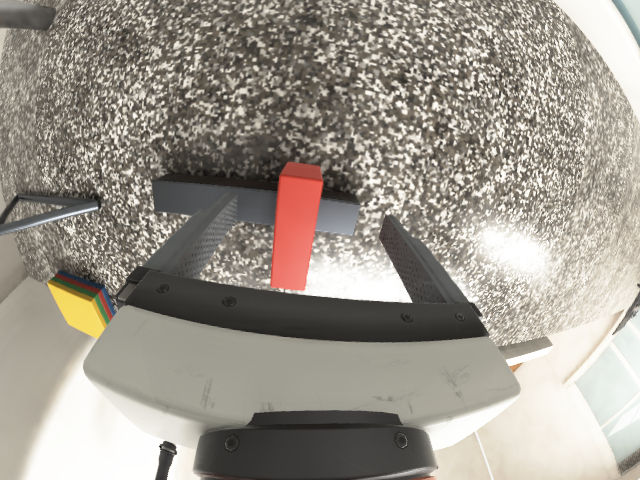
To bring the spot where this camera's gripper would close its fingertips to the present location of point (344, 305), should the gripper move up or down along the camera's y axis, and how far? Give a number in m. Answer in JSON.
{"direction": "down", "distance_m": 0.043}

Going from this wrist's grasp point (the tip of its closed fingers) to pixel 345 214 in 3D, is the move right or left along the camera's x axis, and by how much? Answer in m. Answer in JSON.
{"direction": "right", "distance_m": 0.033}

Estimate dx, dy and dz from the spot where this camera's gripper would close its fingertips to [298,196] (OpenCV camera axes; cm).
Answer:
(-0.7, -0.9, -4.3)

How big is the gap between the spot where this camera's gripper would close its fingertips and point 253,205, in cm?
6.0

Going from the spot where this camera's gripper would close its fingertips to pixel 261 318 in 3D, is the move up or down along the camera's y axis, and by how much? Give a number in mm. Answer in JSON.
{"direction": "down", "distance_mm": 44}

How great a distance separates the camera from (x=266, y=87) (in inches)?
7.99

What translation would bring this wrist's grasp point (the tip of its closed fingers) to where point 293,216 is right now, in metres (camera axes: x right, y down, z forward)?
(-0.011, 0.004, -0.037)

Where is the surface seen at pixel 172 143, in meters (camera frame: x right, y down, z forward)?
(-0.165, -0.108, 0.221)

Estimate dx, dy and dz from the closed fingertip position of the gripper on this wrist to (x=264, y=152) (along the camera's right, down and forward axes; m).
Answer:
(-0.049, -0.069, 0.027)

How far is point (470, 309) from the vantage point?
3.28 inches

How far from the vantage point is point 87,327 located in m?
0.302

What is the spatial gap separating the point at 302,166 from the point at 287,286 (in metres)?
0.100

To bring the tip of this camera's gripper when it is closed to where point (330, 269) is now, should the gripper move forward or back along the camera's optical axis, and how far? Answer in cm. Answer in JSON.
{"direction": "forward", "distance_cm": 9.6}

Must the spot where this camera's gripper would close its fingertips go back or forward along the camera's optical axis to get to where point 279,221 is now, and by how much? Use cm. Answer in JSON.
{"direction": "back", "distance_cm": 3.5}

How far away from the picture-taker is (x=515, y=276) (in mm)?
331

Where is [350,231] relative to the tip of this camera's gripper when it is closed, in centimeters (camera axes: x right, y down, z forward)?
(3.9, 1.2, 3.5)

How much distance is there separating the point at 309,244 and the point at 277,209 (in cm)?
3.6

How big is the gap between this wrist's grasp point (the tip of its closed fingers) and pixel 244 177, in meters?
0.094

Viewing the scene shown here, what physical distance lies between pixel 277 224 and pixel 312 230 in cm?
2.6

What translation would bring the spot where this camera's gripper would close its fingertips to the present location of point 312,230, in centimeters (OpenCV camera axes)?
(0.3, 1.4, -3.1)
